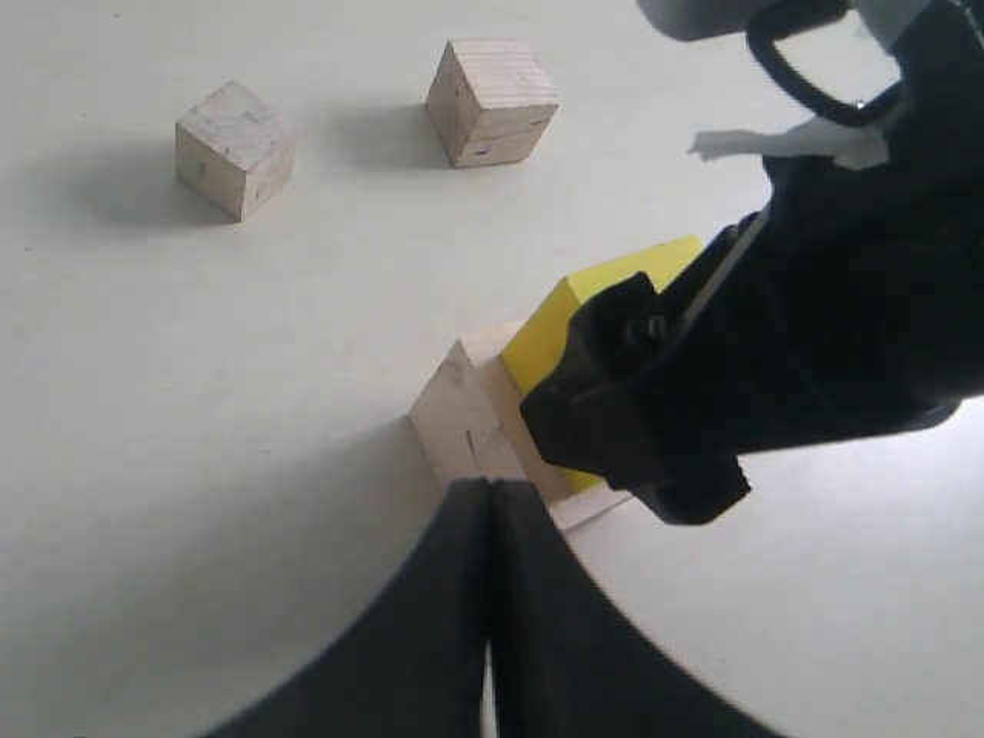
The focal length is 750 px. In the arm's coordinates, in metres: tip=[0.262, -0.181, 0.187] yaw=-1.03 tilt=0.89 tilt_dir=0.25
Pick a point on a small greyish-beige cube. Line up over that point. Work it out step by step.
Small greyish-beige cube: pixel (237, 145)
Going straight down, the gripper lands at: (309, 651)
Offset right in the image ≈ -0.061 m
Offset up in the image ≈ 0.206 m
Image right, in the arm's axes = (cos(yaw), sin(yaw)) = (cos(-1.03), sin(-1.03)) = (0.515, -0.857)
Image up, in the arm's axes = (-sin(yaw), cos(yaw)) = (0.857, 0.515)
Move = offset right × image right + offset up × image up = -0.061 × (0.515, -0.857) + 0.206 × (0.857, 0.515) = (0.145, 0.158) m
Target = tip + move = (0.262, -0.181) + (0.145, 0.158) = (0.407, -0.023) m
Length of the move = √(0.145² + 0.158²) = 0.214 m
Lined up before the move (within 0.02 m)? 0.214 ≥ 0.02, so no
